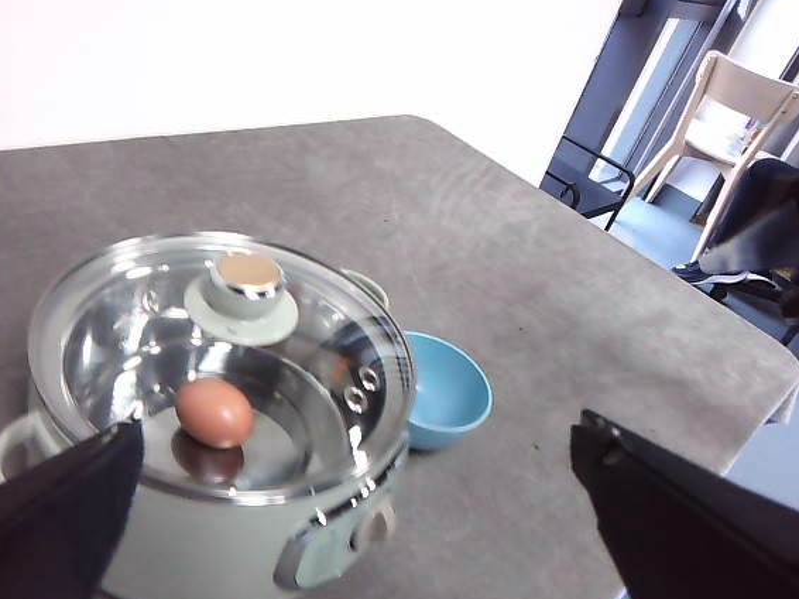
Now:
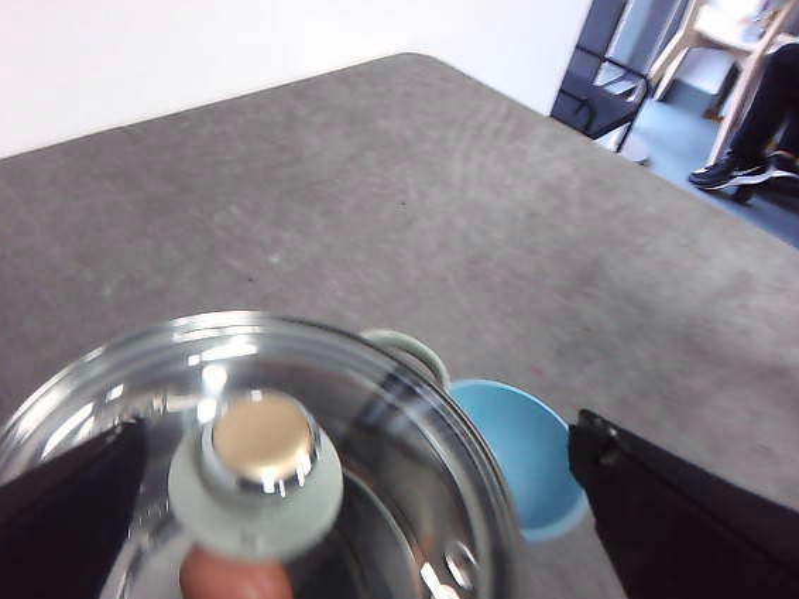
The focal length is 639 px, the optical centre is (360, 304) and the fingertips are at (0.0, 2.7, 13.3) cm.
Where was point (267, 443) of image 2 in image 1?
[250, 276]
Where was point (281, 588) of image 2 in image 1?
[246, 413]
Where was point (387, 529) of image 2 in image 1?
[322, 399]
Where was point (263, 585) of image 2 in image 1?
[234, 408]
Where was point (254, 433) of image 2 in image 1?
[244, 270]
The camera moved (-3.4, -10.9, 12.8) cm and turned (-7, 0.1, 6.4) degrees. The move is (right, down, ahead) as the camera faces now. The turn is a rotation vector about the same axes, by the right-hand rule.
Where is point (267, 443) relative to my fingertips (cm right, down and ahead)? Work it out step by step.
Same point in image 1: (250, 276)
Lens distortion: small
With the camera's turn undone = (250, 276) rotated by (7, -0.1, -6.4) degrees = (241, 210)
Disparity in y = 210 − 443 = -233 px
Pixels from centre = 210 − 304 = -94 px
Depth = (focal length × move down − pixels from centre × move ahead) ÷ disparity = (639 × (-10.9) − (-94) × 12.8) ÷ (-233) = (-6965.1 − (-1203.2)) ÷ (-233) = -5761.9 ÷ (-233) = 24.7 cm
Right of the camera = (x − centre x) × depth ÷ focal length = (267 − 360) × 24.7 ÷ 639 = -3.6 cm
Down from the camera = (y − centre y) × depth ÷ focal length = (443 − 304) × 24.7 ÷ 639 = 5.4 cm
Offset = (right, down, depth) − fingertips = (-3.6, 5.4, 24.7) − (0.0, 2.7, 13.3) = (-3.6, 2.7, 11.4) cm
If I closed now, would that point be between the fingertips? no
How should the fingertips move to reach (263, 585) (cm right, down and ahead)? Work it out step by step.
Same point in image 1: (234, 408)
Lens distortion: small
With the camera's turn undone = (234, 408) rotated by (7, -0.1, -6.4) degrees = (242, 342)
Disparity in y = 342 − 585 = -243 px
Pixels from centre = 342 − 304 = 38 px
Depth = (focal length × move down − pixels from centre × move ahead) ÷ disparity = (639 × (-10.9) − 38 × 12.8) ÷ (-243) = (-6965.1 − 486.4) ÷ (-243) = -7451.5 ÷ (-243) = 30.7 cm
Right of the camera = (x − centre x) × depth ÷ focal length = (263 − 360) × 30.7 ÷ 639 = -4.7 cm
Down from the camera = (y − centre y) × depth ÷ focal length = (585 − 304) × 30.7 ÷ 639 = 13.5 cm
Offset = (right, down, depth) − fingertips = (-4.7, 13.5, 30.7) − (0.0, 2.7, 13.3) = (-4.7, 10.8, 17.4) cm
If I closed now, would that point be between the fingertips? no
